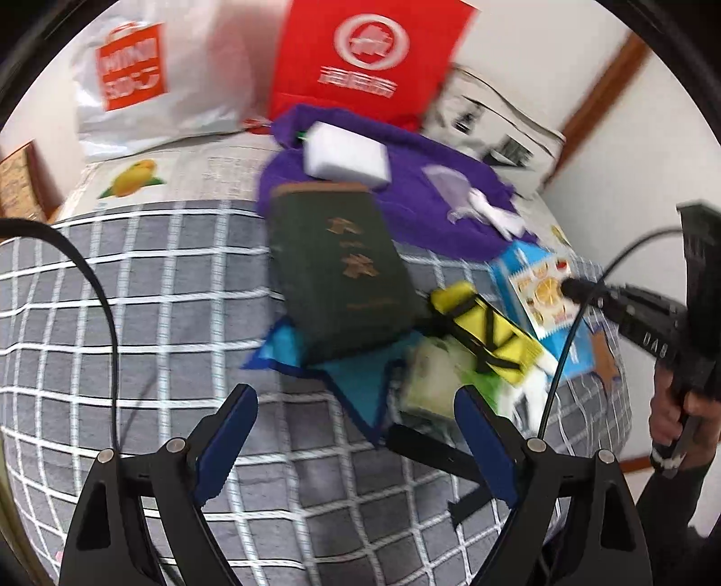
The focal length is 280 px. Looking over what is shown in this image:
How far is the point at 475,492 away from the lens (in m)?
0.183

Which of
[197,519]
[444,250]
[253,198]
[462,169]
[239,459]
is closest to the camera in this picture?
[197,519]

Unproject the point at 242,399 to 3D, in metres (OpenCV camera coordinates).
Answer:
(-0.039, 0.030, 0.088)

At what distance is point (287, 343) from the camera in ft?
0.625

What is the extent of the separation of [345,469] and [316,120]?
0.404m

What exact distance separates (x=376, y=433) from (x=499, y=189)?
40.5 cm

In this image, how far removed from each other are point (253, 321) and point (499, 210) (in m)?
0.345

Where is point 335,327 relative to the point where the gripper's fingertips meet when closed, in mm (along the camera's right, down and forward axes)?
(-10, -27, 16)

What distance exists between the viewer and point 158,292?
174 millimetres

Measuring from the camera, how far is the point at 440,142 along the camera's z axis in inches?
14.96

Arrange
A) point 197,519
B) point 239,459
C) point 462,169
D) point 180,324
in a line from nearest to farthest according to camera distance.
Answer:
point 197,519, point 239,459, point 180,324, point 462,169

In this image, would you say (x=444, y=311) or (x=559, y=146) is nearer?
(x=444, y=311)

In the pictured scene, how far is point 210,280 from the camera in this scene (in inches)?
7.54

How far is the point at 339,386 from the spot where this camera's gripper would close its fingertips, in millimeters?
68

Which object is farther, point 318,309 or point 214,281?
point 214,281

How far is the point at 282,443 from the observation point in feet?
0.516

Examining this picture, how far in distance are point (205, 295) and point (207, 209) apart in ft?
0.271

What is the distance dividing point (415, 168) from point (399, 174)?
0.146 feet

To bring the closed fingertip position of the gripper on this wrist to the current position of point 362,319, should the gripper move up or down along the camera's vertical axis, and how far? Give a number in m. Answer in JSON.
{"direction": "up", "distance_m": 0.031}

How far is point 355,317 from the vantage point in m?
0.153

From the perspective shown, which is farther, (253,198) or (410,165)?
(410,165)

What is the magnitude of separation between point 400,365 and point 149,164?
1.168ft

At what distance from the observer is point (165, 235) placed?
0.186 m

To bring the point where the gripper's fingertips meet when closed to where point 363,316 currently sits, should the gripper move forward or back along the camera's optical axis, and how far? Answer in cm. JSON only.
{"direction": "forward", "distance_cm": 2.4}

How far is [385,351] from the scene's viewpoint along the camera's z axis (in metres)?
0.218

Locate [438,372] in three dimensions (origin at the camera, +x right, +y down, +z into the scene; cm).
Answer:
(5.6, 4.0, 17.8)

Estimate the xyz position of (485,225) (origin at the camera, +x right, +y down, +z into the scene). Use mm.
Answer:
(181, -121, 340)
